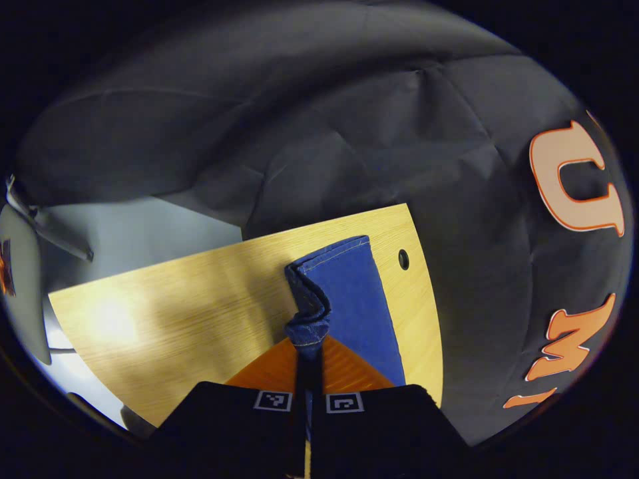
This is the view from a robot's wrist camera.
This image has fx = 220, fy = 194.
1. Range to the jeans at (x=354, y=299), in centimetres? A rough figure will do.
36 cm.
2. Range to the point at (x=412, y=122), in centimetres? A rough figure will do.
49 cm.
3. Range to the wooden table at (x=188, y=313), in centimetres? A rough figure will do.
19 cm.
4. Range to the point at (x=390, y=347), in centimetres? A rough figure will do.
39 cm.
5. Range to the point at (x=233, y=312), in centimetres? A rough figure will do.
22 cm.
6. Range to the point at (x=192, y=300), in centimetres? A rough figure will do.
20 cm.
